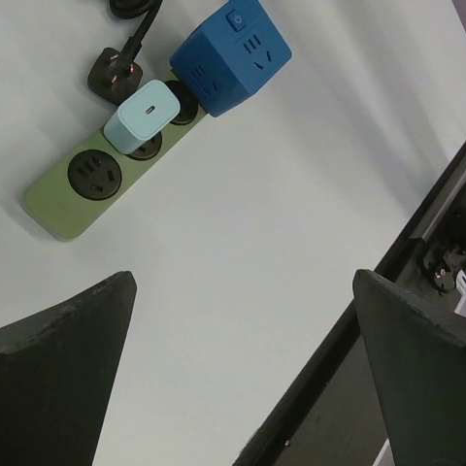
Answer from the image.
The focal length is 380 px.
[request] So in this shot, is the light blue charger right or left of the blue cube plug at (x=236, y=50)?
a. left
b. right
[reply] a
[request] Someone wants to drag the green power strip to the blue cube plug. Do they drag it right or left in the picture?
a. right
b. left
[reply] a
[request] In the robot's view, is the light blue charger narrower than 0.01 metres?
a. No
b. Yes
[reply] a
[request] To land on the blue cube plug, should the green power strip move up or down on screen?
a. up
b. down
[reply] a
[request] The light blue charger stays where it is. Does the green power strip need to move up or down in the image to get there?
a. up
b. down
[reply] a
